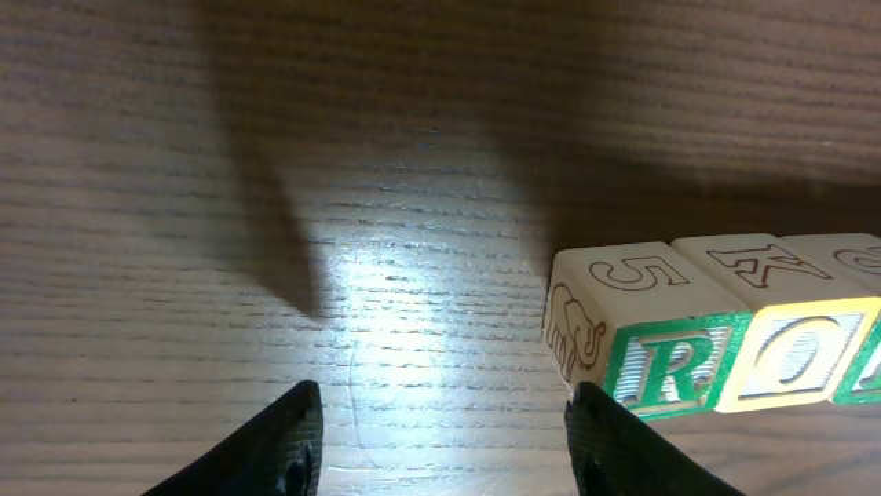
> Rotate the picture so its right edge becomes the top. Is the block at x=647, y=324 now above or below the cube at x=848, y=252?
Below.
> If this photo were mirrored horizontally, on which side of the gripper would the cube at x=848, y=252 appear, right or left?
Left.
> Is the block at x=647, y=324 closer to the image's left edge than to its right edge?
No.
